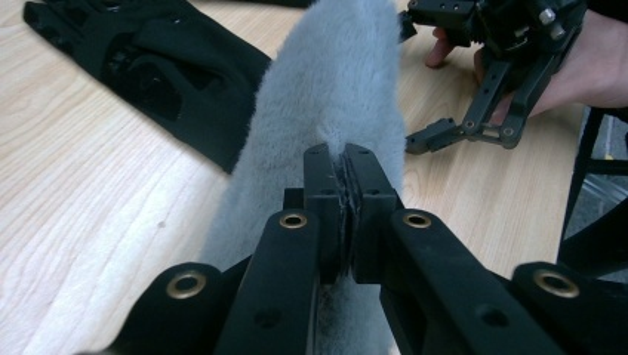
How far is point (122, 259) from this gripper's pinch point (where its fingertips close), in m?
0.139

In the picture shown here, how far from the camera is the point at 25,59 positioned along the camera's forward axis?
8.55 inches

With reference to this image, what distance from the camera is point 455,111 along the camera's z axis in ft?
0.895

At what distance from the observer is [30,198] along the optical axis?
180 millimetres

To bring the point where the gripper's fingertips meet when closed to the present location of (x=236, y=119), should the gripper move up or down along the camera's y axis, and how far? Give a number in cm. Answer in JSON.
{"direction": "up", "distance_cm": 4.0}

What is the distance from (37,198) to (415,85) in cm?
27.9

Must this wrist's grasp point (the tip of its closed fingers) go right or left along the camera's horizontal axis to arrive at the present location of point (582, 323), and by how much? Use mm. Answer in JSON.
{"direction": "right", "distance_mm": 33}

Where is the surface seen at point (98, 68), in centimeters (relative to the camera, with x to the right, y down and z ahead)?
(-14.6, -7.4, 21.6)

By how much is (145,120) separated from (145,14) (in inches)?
3.25

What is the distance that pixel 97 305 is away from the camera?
0.164 metres

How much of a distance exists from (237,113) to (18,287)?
5.81 inches

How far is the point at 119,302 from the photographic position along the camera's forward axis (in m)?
0.167

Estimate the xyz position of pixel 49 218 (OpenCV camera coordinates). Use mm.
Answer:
(-148, 23, 178)

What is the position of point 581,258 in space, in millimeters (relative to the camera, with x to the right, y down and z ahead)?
(318, 96, 380)

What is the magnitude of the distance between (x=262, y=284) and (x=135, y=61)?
21.7 centimetres

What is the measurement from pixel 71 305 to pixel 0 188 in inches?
3.20

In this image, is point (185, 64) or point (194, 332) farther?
point (185, 64)

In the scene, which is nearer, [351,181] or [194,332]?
[194,332]

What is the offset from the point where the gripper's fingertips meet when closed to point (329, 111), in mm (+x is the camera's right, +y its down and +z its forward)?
(-4, -29, 20)

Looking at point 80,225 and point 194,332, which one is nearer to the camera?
point 194,332

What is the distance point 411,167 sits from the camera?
0.783 feet

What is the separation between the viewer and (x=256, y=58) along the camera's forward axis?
24.1cm

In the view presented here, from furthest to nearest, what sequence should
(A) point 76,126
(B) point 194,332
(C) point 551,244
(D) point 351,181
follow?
(C) point 551,244 > (A) point 76,126 > (D) point 351,181 > (B) point 194,332

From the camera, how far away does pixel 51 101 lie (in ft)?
0.681

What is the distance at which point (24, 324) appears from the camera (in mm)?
156

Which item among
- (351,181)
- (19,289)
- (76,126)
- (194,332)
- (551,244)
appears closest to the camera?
(194,332)

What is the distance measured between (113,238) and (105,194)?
28 millimetres
